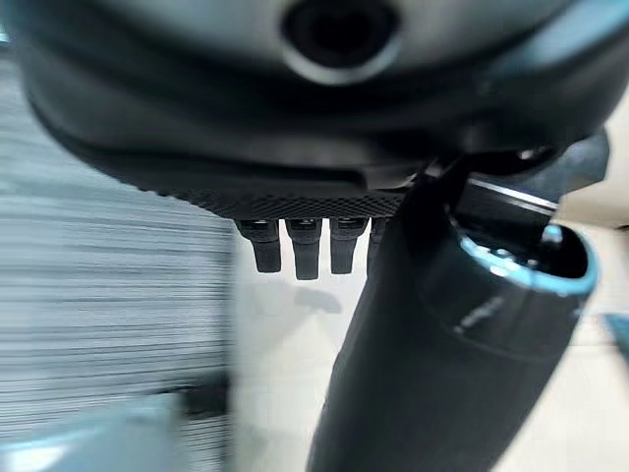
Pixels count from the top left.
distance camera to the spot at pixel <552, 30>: 44 mm
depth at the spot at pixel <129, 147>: 62 mm
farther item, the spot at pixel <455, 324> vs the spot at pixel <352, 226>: the spot at pixel <352, 226>
